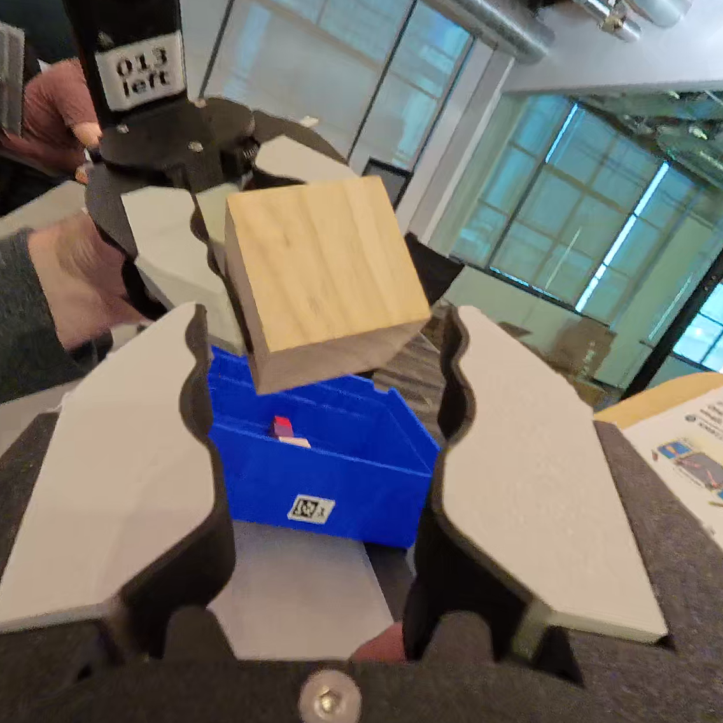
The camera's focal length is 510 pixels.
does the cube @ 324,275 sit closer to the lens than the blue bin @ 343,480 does Yes.
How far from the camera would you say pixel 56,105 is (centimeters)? 178.8 cm.
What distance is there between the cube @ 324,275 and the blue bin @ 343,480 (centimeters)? 36.8 cm.
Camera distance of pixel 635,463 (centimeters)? 8.5 cm.
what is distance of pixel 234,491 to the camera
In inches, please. 18.2 in.
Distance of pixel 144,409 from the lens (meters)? 0.087 m.
